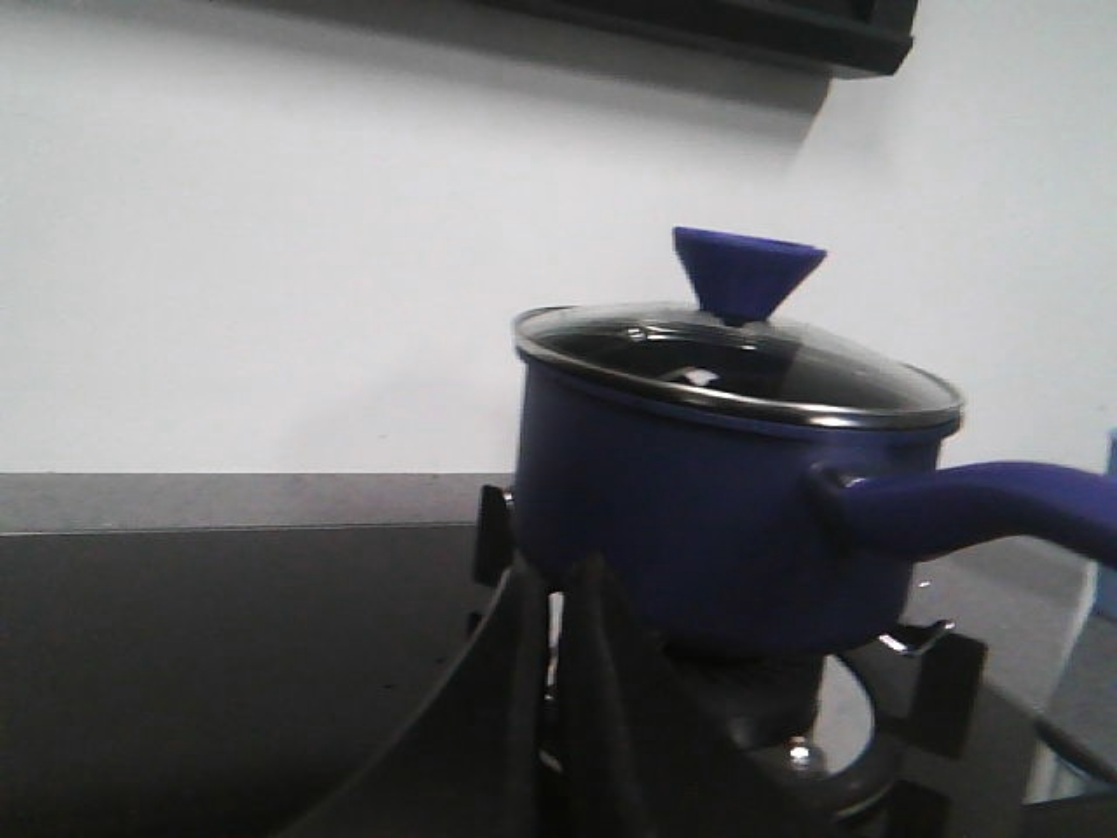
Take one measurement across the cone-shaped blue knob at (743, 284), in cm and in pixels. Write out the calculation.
Actual span ~ 3.5 cm
Edge pixels: (737, 325), (750, 237)
Span in the image = sqrt((750 - 737)**2 + (325 - 237)**2) = 89 px
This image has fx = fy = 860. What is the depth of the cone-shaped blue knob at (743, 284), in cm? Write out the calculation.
Distance = focal length * actual span / span in the image = 860 * 3.5 / 89 = 33.8 cm
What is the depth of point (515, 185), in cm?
55.3
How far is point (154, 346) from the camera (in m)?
0.508
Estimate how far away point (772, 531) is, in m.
0.279
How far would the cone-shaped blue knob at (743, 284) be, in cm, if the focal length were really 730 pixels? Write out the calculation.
Distance = focal length * actual span / span in the image = 730 * 3.5 / 89 = 28.7 cm
